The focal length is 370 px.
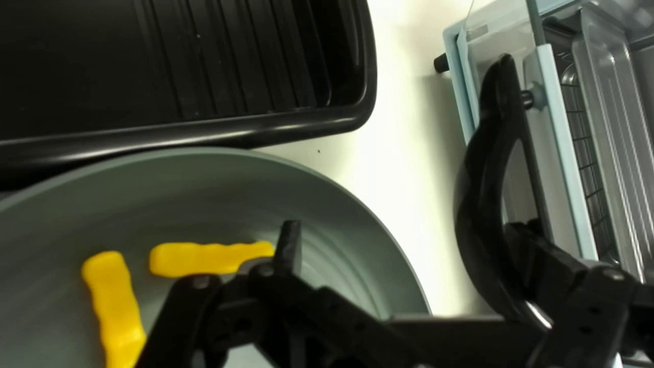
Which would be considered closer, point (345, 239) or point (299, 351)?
point (299, 351)

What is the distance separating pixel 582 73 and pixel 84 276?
1.205 ft

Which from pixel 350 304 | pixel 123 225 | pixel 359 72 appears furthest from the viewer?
pixel 359 72

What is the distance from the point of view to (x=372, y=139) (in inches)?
10.58

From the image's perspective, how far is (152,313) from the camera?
0.499 feet

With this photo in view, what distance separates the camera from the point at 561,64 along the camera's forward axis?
12.64 inches

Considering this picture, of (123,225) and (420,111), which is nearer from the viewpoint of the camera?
(123,225)

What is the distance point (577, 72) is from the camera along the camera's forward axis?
31.3 centimetres

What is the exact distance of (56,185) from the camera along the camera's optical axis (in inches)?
4.33

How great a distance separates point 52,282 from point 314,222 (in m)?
0.11

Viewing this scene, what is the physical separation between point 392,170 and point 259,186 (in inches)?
5.31

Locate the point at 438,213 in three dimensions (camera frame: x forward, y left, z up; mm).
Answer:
(305, -89, -23)

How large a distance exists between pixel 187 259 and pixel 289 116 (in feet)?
0.27

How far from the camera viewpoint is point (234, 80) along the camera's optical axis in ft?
0.65

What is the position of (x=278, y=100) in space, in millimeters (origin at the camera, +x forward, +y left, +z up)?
(213, 29, 48)

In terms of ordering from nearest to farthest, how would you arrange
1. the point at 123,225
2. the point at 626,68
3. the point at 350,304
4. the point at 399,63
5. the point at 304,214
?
the point at 350,304 < the point at 123,225 < the point at 304,214 < the point at 399,63 < the point at 626,68

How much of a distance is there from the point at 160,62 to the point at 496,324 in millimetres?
172

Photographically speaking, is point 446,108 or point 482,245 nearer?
point 482,245

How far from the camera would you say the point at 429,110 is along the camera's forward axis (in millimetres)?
323

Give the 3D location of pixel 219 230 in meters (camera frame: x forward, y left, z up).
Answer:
(0.171, 0.050, -0.021)

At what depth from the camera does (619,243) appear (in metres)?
0.29

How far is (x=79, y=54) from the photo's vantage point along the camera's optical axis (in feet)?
0.51

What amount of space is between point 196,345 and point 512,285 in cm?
11.4
